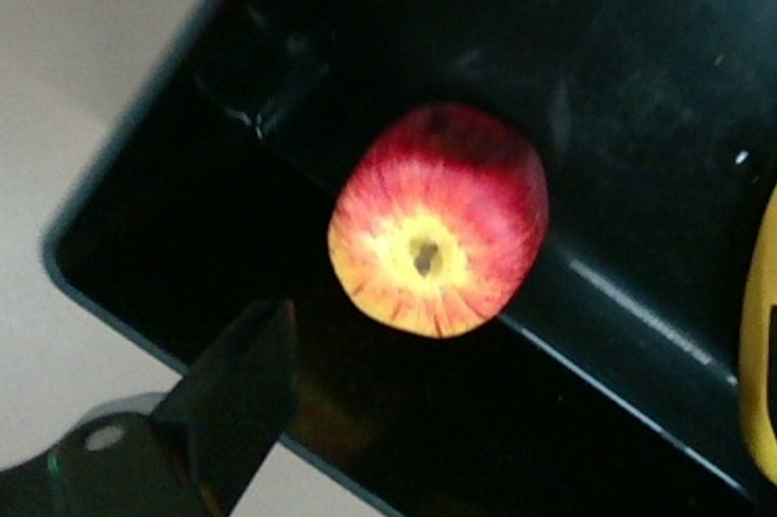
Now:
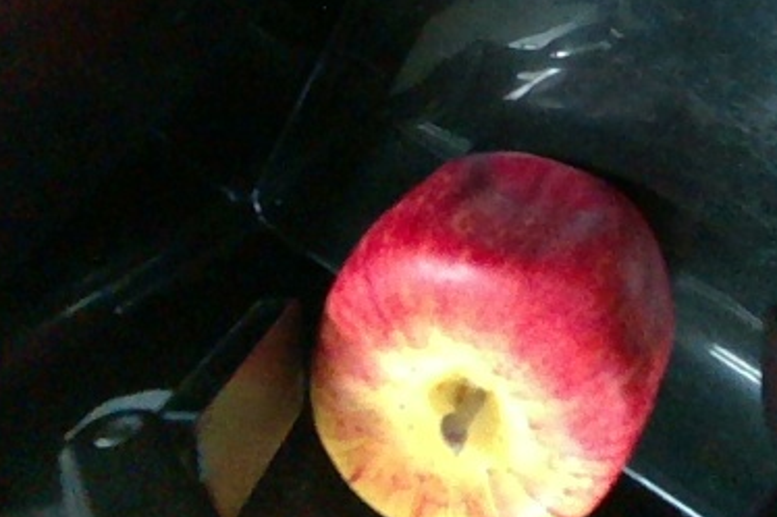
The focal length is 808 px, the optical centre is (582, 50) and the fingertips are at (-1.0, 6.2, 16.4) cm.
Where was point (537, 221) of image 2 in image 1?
[477, 145]
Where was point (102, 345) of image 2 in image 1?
[166, 211]
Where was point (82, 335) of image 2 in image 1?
[158, 204]
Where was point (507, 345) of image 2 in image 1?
[461, 214]
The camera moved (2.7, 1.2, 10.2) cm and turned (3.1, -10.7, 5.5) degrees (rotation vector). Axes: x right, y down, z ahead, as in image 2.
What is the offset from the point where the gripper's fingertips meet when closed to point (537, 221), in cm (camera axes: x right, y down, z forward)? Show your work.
In image 1: (477, 145)
Lens distortion: small
Corrected for the turn = (477, 145) rotated by (-3.1, 10.7, -5.5) degrees = (640, 191)
Shift in x = 640 - 537 = 103 px
Pixels from centre = 640 - 582 = 58 px
Depth = (focal length * move right - pixels from centre * move ahead) / shift = (808 * 2.7 - 58 * 10.2) / 103 = (2181.6 - 591.6) / 103 = 1590 / 103 = 15.4 cm
Right of the camera = (x - centre x) * depth / focal length = (537 - 582) * 15.4 / 808 = -0.9 cm
Down from the camera = (y - centre y) * depth / focal length = (221 - 50) * 15.4 / 808 = 3.3 cm
From the fingertips = (right, down, depth) - fingertips = (-0.9, 3.3, 15.4) - (-1.0, 6.2, 16.4) = (0.1, -2.9, -1.0) cm
Between the fingers? no
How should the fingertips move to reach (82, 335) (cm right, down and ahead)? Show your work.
In image 1: (158, 204)
Lens distortion: small
Corrected for the turn = (158, 204) rotated by (-3.1, 10.7, -5.5) degrees = (348, 268)
Shift in x = 348 - 82 = 266 px
Pixels from centre = 348 - 582 = -234 px
Depth = (focal length * move right - pixels from centre * move ahead) / shift = (808 * 2.7 - (-234) * 10.2) / 266 = (2181.6 - (-2386.8)) / 266 = 4568.4 / 266 = 17.2 cm
Right of the camera: about -10.8 cm
Down from the camera: about 6.1 cm
From the fingertips = (right, down, depth) - fingertips = (-10.8, 6.1, 17.2) - (-1.0, 6.2, 16.4) = (-9.8, -0.1, 0.8) cm
Between the fingers? no
